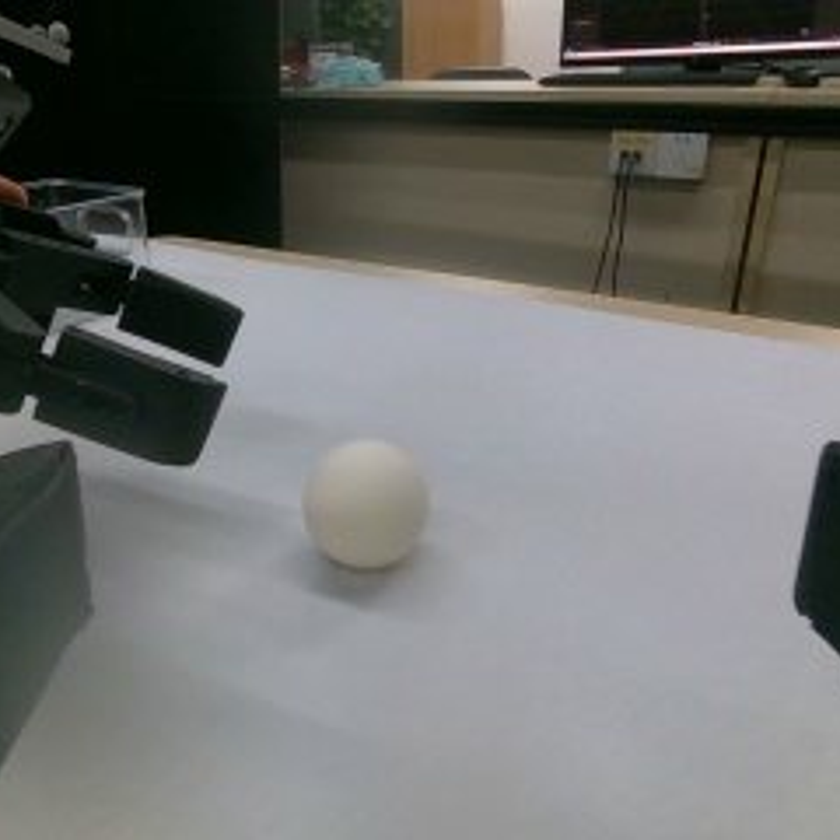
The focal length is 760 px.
Question: How much is the width of the ball at (365, 505)?
(a) 72mm
(b) 39mm
(c) 252mm
(d) 135mm
Answer: (b)

Question: Checking: how far is the ball at (365, 505) from my camera right now?
(a) 490mm
(b) 226mm
Answer: (b)

